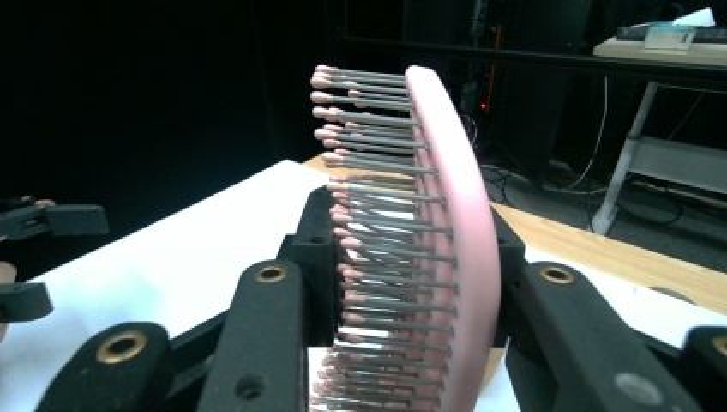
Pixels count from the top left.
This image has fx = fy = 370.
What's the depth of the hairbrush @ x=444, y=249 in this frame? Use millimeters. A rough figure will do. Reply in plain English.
The camera's distance to the hairbrush @ x=444, y=249 comes out to 77 millimetres.
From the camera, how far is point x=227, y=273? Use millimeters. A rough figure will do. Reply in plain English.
Point x=227, y=273 lies at roughly 404 millimetres from the camera.
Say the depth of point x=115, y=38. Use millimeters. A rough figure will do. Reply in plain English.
The photo places point x=115, y=38 at a depth of 971 millimetres.
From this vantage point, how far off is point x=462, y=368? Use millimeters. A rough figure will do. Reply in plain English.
Point x=462, y=368 is at a depth of 74 millimetres.
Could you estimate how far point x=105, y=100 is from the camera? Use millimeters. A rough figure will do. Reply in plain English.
Point x=105, y=100 lies at roughly 997 millimetres from the camera.
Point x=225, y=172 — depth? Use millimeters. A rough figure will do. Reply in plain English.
Point x=225, y=172 is at a depth of 1378 millimetres.
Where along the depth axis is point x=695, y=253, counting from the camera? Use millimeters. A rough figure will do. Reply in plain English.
Point x=695, y=253 is at a depth of 1439 millimetres.
